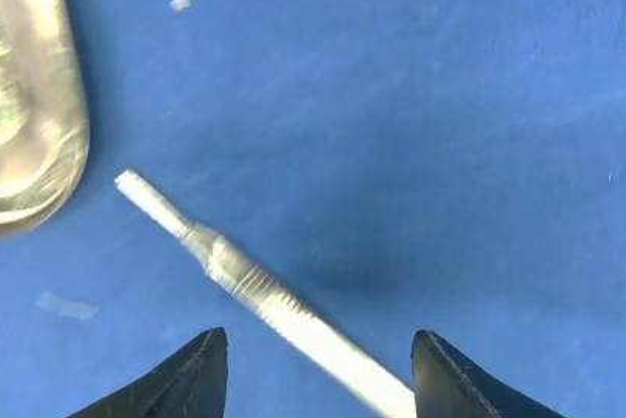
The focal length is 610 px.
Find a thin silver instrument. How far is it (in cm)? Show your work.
Pixel: (224, 261)
Endpoints: (261, 318), (286, 288)
Apparent size = √((286 - 261)² + (318 - 288)²) = 39 px
Actual size ≈ 1.1 cm
Distance from the camera = focal length × actual size / apparent size = 610 × 1.1 / 39 = 17.2 cm
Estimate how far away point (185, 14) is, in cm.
13.8
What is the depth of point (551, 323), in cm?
16.6
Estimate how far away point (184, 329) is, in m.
0.175
